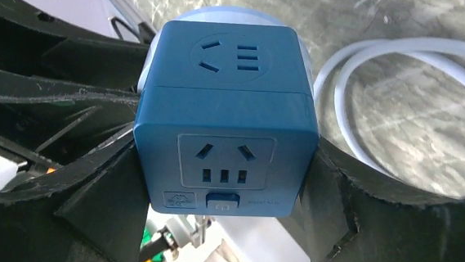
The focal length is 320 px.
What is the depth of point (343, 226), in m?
0.072
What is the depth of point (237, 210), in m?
0.130
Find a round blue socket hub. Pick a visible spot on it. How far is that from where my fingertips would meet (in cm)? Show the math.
Where the fingertips would meet: pixel (226, 126), depth ≈ 14.9 cm
Round blue socket hub: pixel (227, 136), depth ≈ 10.0 cm
Forward = object depth − fingertip depth = 10.0 − 14.9 = -4.9 cm
Right of the fingertips ≈ 0.2 cm
Down from the fingertips ≈ -0.3 cm
Total distance = √(forward² + right² + down²) = √((-4.9)² + 0.2² + (-0.3)²) = 4.9 cm
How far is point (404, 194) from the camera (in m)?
0.064
